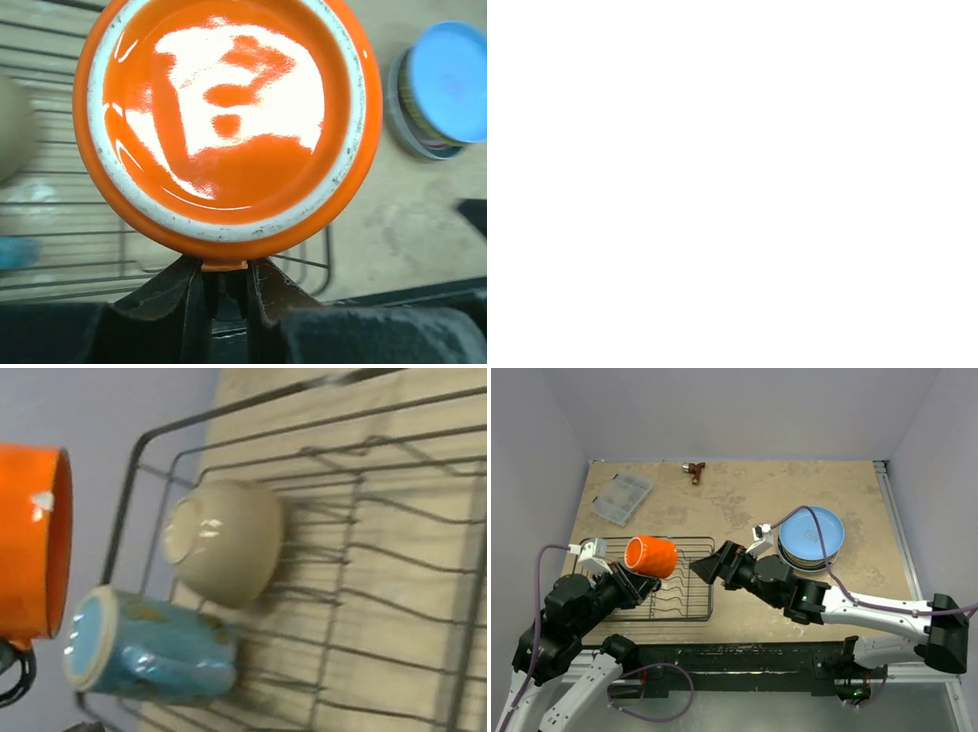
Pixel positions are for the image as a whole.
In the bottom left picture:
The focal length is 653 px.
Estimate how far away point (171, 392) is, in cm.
73.9
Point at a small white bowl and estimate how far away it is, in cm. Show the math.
Pixel: (223, 542)
Edge pixels: (200, 594), (248, 482)
Size in pixels = sqrt((248 - 200)**2 + (594 - 482)**2) = 122 px
Actual size ~ 10.1 cm
Distance from the camera = focal length * actual size / size in pixels = 653 * 10.1 / 122 = 54.1 cm
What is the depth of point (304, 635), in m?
0.517
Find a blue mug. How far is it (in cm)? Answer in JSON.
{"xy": [150, 647], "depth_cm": 49.7}
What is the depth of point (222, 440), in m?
0.710
